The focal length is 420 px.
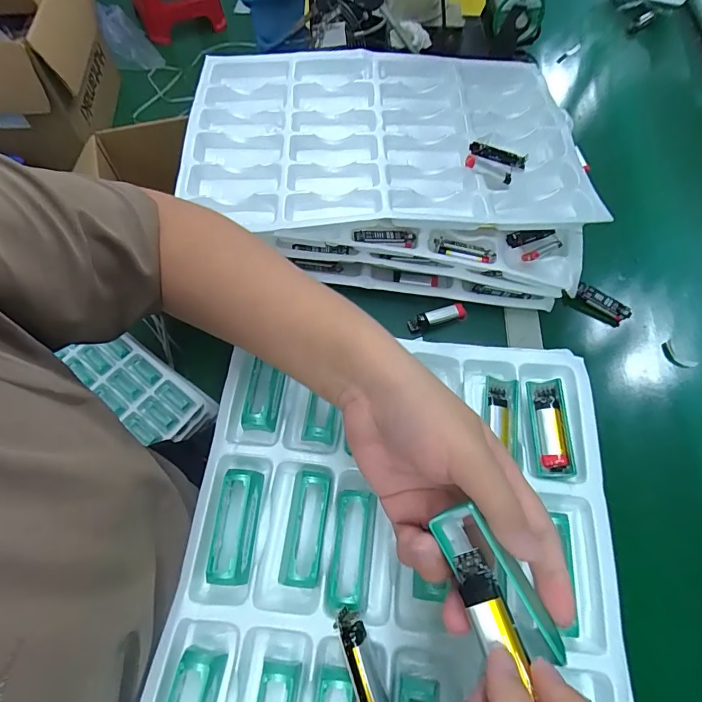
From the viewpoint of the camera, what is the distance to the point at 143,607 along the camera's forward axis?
0.871ft

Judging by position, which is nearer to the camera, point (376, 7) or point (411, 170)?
point (411, 170)

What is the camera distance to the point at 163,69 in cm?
213.0

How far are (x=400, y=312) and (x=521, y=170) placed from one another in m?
0.220

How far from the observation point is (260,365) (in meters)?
0.374

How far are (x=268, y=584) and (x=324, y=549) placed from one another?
49 mm

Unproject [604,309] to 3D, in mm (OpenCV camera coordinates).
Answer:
(313, -51, 524)

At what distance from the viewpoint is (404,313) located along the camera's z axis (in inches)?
20.87

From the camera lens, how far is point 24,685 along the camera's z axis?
188 mm

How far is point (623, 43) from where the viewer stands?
904 millimetres

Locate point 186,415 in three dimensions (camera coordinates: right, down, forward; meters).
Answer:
(-0.386, 0.150, 0.994)

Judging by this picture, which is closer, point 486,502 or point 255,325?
point 486,502

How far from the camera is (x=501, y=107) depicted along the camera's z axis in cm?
55.8

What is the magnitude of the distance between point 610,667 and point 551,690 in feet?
0.539

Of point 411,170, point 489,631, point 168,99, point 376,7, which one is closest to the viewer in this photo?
point 489,631

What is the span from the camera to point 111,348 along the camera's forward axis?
1.040 meters

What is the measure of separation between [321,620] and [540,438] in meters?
0.218

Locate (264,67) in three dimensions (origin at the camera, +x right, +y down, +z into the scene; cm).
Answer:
(-11.8, -38.8, 58.1)

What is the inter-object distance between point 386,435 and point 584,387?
0.227 meters

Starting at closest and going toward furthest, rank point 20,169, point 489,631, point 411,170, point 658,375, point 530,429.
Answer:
1. point 489,631
2. point 20,169
3. point 530,429
4. point 411,170
5. point 658,375

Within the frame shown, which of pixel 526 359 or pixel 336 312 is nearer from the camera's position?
pixel 336 312

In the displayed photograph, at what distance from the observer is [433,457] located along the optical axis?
211mm

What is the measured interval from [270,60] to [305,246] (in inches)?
11.74
